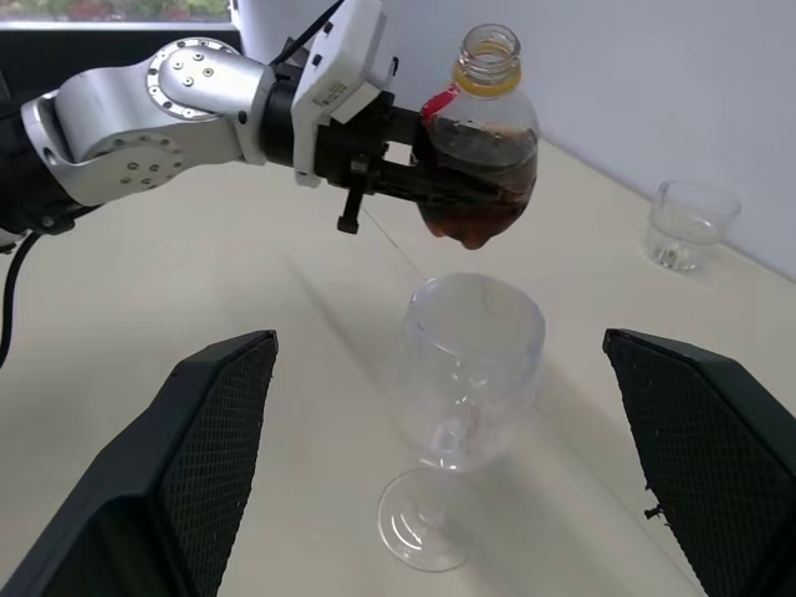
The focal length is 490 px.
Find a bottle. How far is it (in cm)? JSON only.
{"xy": [479, 123], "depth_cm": 25.0}
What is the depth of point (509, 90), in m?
0.239
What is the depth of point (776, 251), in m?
0.572
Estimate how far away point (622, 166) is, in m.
0.720
